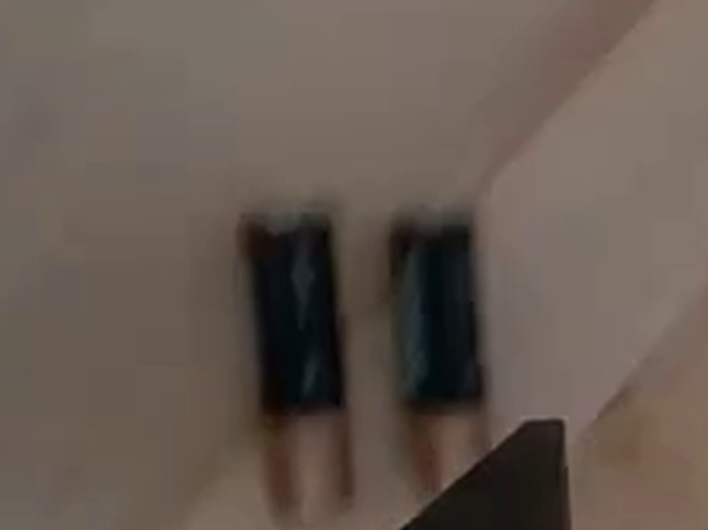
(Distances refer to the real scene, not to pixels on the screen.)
Between the spot at (x=376, y=303) and the spot at (x=433, y=185), the distance is 0.022 m.
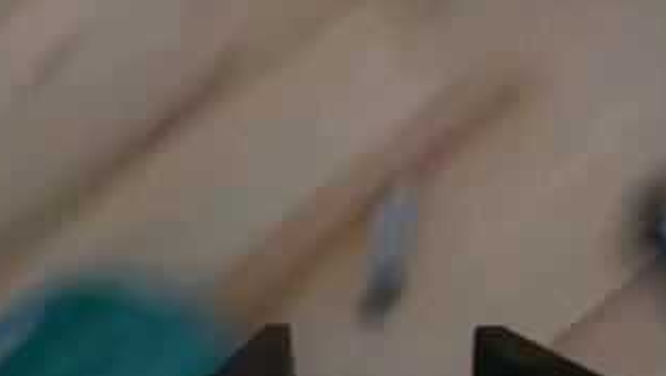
Between the spot at (x=376, y=253) and the spot at (x=370, y=41), the distance is 0.072 m.
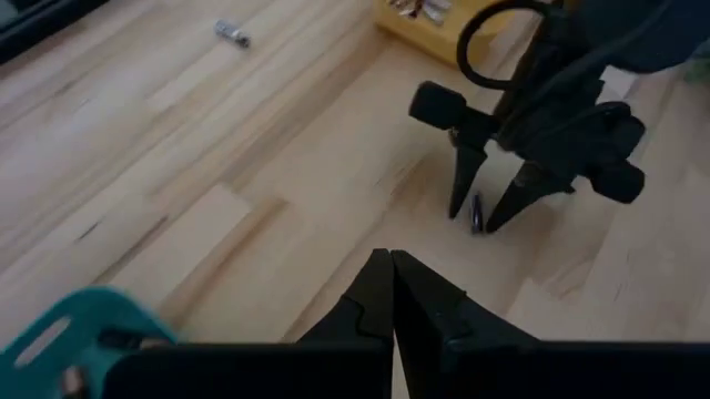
Between the spot at (x=321, y=40) and the spot at (x=406, y=196), the distance is 0.208 m.
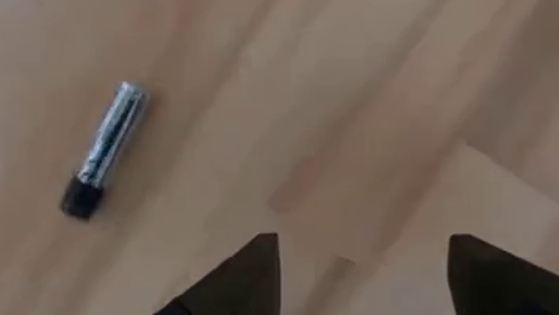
Between the spot at (x=481, y=137) and the spot at (x=403, y=19), the distance is 0.044 m.
